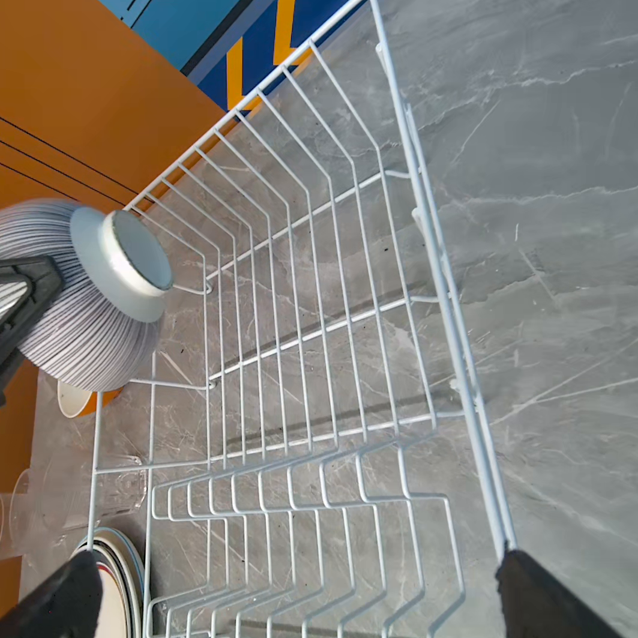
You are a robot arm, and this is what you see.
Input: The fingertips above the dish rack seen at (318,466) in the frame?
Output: no
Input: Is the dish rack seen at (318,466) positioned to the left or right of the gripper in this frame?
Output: right
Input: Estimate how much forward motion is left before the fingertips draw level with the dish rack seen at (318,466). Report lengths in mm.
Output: 202
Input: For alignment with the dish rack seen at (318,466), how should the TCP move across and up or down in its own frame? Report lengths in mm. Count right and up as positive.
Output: 20, -157
